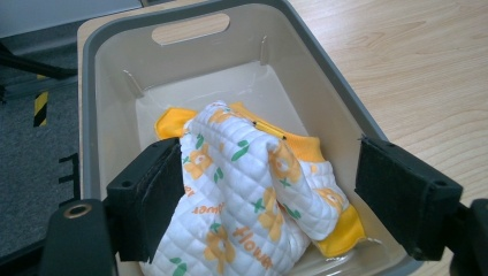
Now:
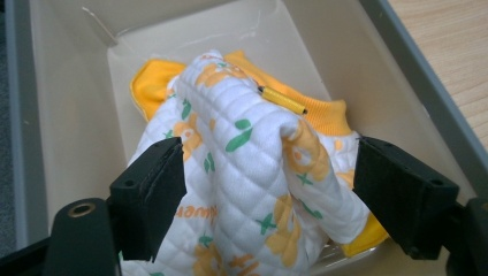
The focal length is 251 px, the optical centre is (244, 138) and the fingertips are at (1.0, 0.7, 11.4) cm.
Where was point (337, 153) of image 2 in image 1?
[313, 175]
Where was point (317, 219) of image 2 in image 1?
[296, 219]
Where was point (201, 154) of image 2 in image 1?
[212, 170]
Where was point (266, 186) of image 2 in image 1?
[258, 180]
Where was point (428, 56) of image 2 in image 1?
[383, 107]
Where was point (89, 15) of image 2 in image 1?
[127, 75]
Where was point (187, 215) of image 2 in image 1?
[201, 212]
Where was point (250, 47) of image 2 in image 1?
[247, 100]
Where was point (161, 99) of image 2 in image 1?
[179, 136]
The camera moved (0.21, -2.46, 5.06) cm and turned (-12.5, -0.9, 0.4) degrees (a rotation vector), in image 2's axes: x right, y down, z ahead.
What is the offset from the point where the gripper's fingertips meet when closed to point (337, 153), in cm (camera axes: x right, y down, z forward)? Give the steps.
Same point in image 1: (313, 175)
Lens distortion: small
Without the rotation = (313, 175) rotated by (12.5, 0.9, -0.4) degrees = (317, 119)
Parallax in y = 119 − 153 = -34 px
Pixels from centre = 119 − 138 = -19 px
Depth = (focal length × move down − pixels from centre × move ahead) ÷ parallax = (251 × (-2.46) − (-19) × 5.06) ÷ (-34) = (-617.46 − (-96.14)) ÷ (-34) = -521.32 ÷ (-34) = 15.3 cm
Right of the camera = (x − centre x) × depth ÷ focal length = (337 − 244) × 15.3 ÷ 251 = 5.7 cm
Down from the camera = (y − centre y) × depth ÷ focal length = (153 − 138) × 15.3 ÷ 251 = 0.9 cm
From the fingertips = (right, down, depth) − fingertips = (5.7, 0.9, 15.3) − (1.0, 0.7, 11.4) = (4.7, 0.2, 3.9) cm
Would closing now pinch that exact spot? no
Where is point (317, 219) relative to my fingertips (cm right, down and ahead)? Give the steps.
Same point in image 1: (296, 219)
Lens distortion: small
Without the rotation = (296, 219) rotated by (12.5, 0.9, -0.4) degrees = (298, 161)
Parallax in y = 161 − 219 = -58 px
Pixels from centre = 161 − 138 = 23 px
Depth = (focal length × move down − pixels from centre × move ahead) ÷ parallax = (251 × (-2.46) − 23 × 5.06) ÷ (-58) = (-617.46 − 116.38) ÷ (-58) = -733.84 ÷ (-58) = 12.7 cm
Right of the camera = (x − centre x) × depth ÷ focal length = (317 − 244) × 12.7 ÷ 251 = 3.7 cm
Down from the camera = (y − centre y) × depth ÷ focal length = (219 − 138) × 12.7 ÷ 251 = 4.1 cm
From the fingertips = (right, down, depth) − fingertips = (3.7, 4.1, 12.7) − (1.0, 0.7, 11.4) = (2.7, 3.4, 1.3) cm
Would closing now pinch that exact spot? no
